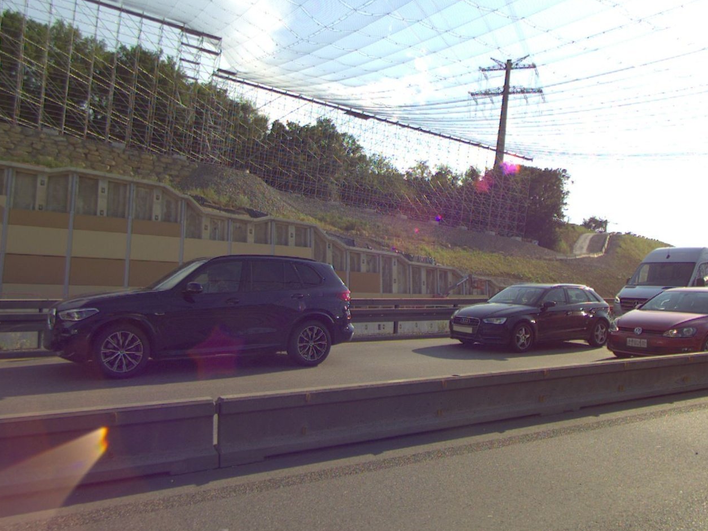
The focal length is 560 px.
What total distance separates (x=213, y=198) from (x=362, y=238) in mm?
18621

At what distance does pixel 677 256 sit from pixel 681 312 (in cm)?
713

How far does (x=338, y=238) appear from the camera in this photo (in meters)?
65.1

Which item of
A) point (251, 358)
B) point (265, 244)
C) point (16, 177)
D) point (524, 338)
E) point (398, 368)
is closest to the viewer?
point (398, 368)

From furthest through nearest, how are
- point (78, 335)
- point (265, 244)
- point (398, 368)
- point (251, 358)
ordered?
point (265, 244)
point (251, 358)
point (398, 368)
point (78, 335)

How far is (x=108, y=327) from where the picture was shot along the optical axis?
756 centimetres

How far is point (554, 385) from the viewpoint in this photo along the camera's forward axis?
6.43m

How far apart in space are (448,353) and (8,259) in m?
46.7

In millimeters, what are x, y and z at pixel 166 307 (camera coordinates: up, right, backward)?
(-582, -2715, -7973)

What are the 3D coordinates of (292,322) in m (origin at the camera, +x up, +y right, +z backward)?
(-0.89, -1.01, -9.01)

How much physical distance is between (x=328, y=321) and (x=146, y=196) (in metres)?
49.1

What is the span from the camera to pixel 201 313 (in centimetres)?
817

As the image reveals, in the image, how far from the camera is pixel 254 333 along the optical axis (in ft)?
28.3

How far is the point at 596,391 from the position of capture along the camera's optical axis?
6758 millimetres

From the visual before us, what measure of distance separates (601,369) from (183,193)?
5278 cm

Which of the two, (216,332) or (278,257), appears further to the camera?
(278,257)

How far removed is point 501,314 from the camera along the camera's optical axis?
11557 millimetres

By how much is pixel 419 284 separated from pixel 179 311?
65.7m

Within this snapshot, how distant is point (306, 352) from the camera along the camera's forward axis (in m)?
9.20

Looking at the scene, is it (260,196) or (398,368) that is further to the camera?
(260,196)

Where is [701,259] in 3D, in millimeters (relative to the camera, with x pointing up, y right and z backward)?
(176, 10246, -16627)

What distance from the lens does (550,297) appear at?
1283cm

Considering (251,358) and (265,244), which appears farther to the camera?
(265,244)
